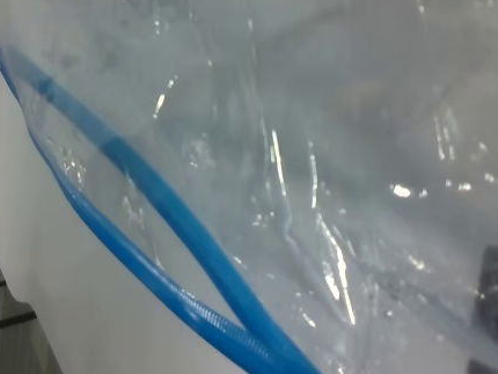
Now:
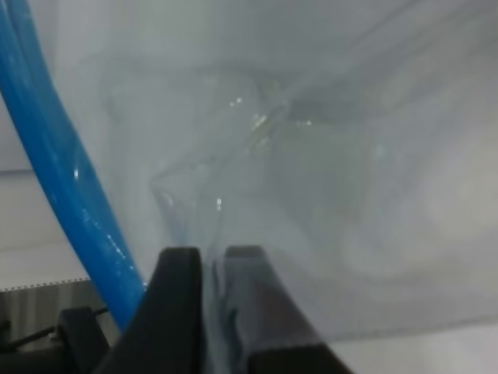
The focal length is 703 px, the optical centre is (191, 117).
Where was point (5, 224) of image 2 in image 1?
out of view
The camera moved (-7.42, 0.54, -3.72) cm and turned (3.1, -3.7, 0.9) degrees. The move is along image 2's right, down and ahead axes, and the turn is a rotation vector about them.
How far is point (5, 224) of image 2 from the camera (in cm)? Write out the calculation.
Same point in image 1: out of view, so can't triangulate
Estimated depth ≈ 145.6 cm
